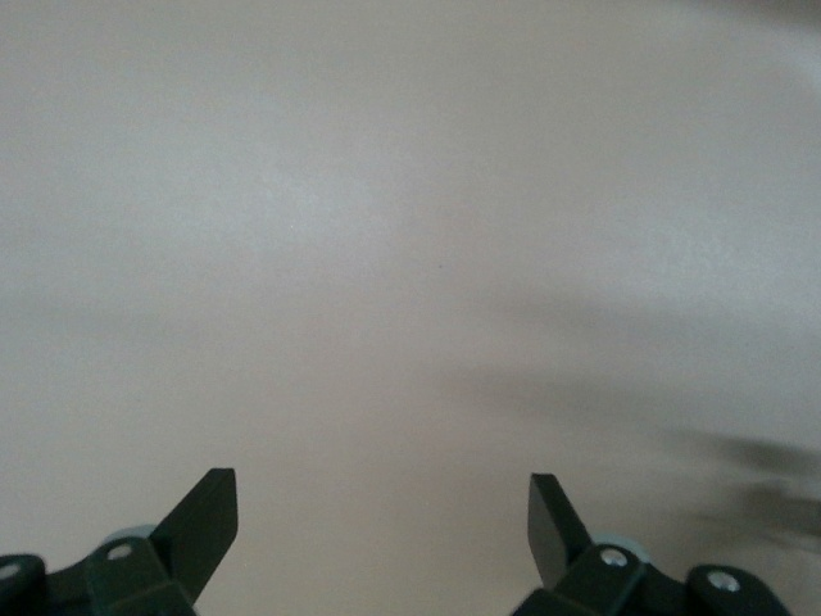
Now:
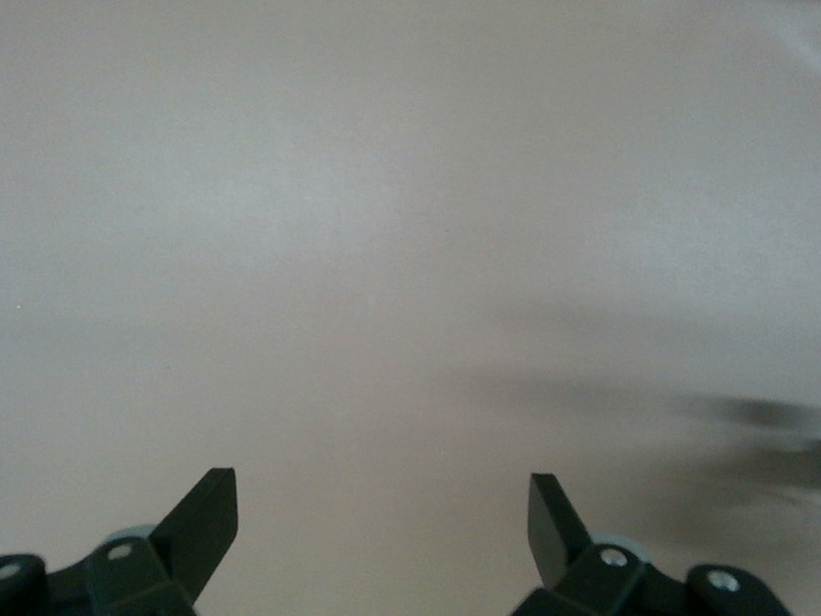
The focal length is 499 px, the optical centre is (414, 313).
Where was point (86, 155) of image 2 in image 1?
[58, 172]
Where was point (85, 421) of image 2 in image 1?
[48, 454]
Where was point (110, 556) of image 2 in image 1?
on the gripper
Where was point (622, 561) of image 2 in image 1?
on the gripper
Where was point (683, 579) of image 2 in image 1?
on the gripper
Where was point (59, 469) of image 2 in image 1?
[18, 504]
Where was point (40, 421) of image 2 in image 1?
out of view
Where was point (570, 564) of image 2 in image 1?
on the gripper
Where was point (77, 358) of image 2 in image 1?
[42, 387]
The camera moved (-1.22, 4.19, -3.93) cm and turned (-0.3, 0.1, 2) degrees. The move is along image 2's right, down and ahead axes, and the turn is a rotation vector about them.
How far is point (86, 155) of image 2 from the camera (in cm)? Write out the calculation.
Same point in image 1: (58, 172)
Lens distortion: small
Without the rotation = (58, 172) rotated by (0.3, -0.1, -2) degrees = (51, 182)
Shift in x = 51 − 86 = -35 px
Pixels from centre = 51 − 414 = -363 px
Depth = (focal length × move right − pixels from centre × move ahead) ÷ shift = (499 × (-1.22) − (-363) × (-3.93)) ÷ (-35) = (-608.78 − 1426.59) ÷ (-35) = -2035.37 ÷ (-35) = 58.2 cm
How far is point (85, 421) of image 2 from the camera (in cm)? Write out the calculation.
Same point in image 1: (48, 454)
Lens distortion: small
Without the rotation = (48, 454) rotated by (0.3, -0.1, -2) degrees = (52, 464)
Shift in y = 464 − 421 = 43 px
Pixels from centre = 464 − 313 = 151 px
Depth = (focal length × move down − pixels from centre × move ahead) ÷ shift = (499 × 4.19 − 151 × (-3.93)) ÷ 43 = (2090.81 − (-593.43)) ÷ 43 = 2684.24 ÷ 43 = 62.4 cm
